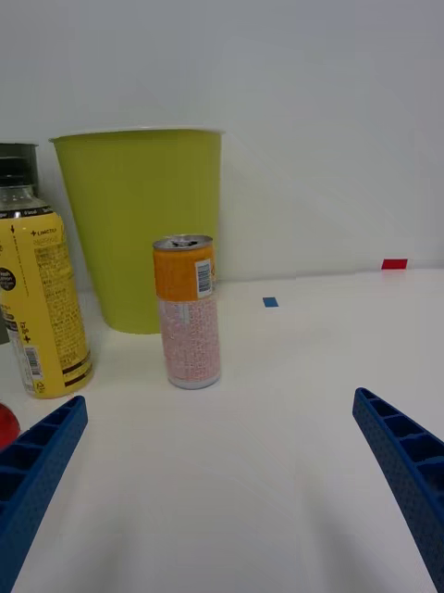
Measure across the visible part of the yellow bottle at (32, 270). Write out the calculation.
Actual size: about 18.2 cm
Edges: (15, 189), (59, 396)
Size in pixels = sqrt((59 - 15)^2 + (396 - 189)^2) = 212 px
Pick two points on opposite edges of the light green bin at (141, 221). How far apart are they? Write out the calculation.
Actual size: about 22.7 cm
Edges: (135, 131), (143, 333)
Size in pixels = sqrt((143 - 135)^2 + (333 - 131)^2) = 202 px
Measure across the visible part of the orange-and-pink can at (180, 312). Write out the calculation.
Actual size: about 4.9 cm
Edges: (159, 314), (216, 310)
Size in pixels = sqrt((216 - 159)^2 + (314 - 310)^2) = 57 px
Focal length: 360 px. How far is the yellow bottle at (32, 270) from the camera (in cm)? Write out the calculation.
Depth = focal length * actual size / size in pixels = 360 * 18.2 / 212 = 30.9 cm
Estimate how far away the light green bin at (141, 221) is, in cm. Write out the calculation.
Depth = focal length * actual size / size in pixels = 360 * 22.7 / 202 = 40.5 cm
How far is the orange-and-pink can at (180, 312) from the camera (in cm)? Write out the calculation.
Depth = focal length * actual size / size in pixels = 360 * 4.9 / 57 = 30.9 cm
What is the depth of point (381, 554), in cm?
18.9
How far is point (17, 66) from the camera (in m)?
0.49
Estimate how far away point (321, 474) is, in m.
0.24
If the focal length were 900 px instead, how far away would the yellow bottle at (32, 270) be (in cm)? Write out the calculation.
Depth = focal length * actual size / size in pixels = 900 * 18.2 / 212 = 77.3 cm
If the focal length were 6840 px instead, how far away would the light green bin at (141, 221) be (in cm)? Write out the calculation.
Depth = focal length * actual size / size in pixels = 6840 * 22.7 / 202 = 768.7 cm
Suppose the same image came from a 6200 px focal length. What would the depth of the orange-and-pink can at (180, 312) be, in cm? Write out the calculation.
Depth = focal length * actual size / size in pixels = 6200 * 4.9 / 57 = 533.0 cm
